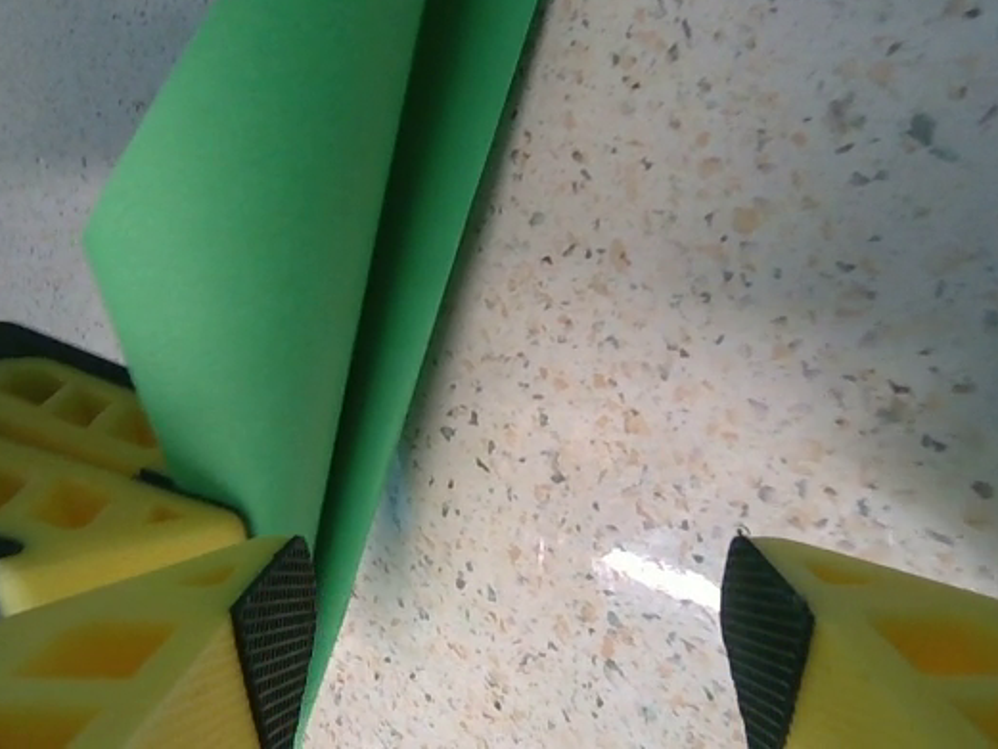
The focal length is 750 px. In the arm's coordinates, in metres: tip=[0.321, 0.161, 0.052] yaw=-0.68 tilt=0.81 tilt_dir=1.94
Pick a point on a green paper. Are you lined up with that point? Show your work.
Green paper: pixel (238, 213)
Where the gripper would land if lowered straight down: (696, 485)
Error right in the image: about -0.048 m
Error up in the image: about 0.045 m
Image right, in the arm's axes = (cos(yaw), sin(yaw)) = (cos(-0.68), sin(-0.68)) = (0.778, -0.629)
Image up, in the arm's axes = (-sin(yaw), cos(yaw)) = (0.629, 0.778)
Move = error right * image right + error up * image up = -0.048 * (0.778, -0.629) + 0.045 * (0.629, 0.778) = (-0.009, 0.065) m
New position = tip + move = (0.321, 0.161) + (-0.009, 0.065) = (0.312, 0.226) m
Distance to move = sqrt((-0.009)^2 + 0.065^2) = 0.066 m
Lined up (within 0.02 m)? 0.066 >= 0.02, so no
